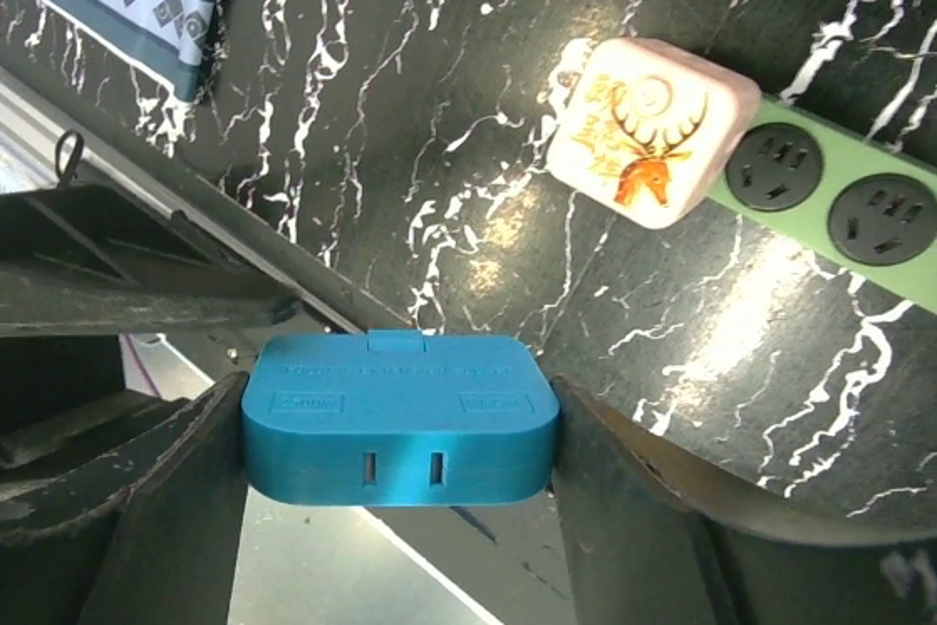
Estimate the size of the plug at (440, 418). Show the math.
Physical span ≈ 5.9 cm
Edge pixels: (243, 418), (557, 418)
Apparent span = 557 - 243 = 314 px
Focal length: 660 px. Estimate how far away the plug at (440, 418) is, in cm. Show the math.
Distance from the camera = focal length × physical span / apparent span = 660 × 5.9 / 314 = 12.4 cm
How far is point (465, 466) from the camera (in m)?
0.12
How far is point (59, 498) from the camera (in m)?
0.08
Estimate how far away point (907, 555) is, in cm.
4.4
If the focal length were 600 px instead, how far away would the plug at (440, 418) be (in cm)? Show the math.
Distance from the camera = focal length × physical span / apparent span = 600 × 5.9 / 314 = 11.3 cm
